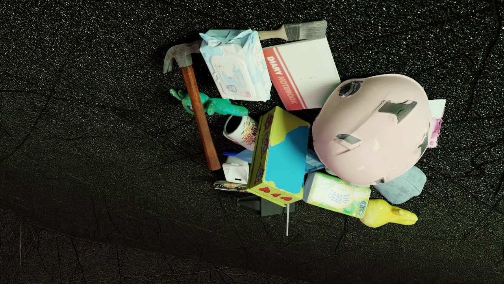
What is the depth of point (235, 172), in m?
1.181
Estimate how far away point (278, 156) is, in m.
0.859
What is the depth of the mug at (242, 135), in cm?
97.6
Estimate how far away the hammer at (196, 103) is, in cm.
82.1
